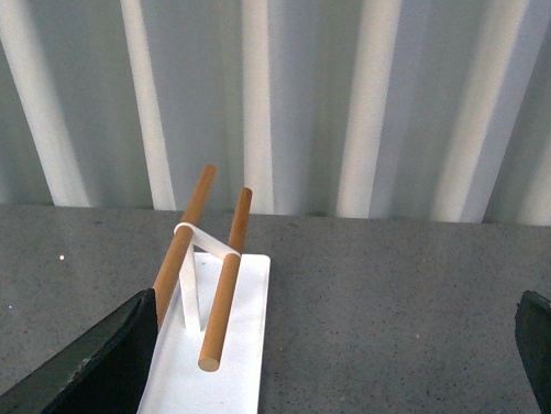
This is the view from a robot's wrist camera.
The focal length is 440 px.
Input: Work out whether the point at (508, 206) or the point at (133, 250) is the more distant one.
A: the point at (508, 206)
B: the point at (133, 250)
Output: A
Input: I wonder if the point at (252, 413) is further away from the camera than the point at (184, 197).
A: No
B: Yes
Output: A
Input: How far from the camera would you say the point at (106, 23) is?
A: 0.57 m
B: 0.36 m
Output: A
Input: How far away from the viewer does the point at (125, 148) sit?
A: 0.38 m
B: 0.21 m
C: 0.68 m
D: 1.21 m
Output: C
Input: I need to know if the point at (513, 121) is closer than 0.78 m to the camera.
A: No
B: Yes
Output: B
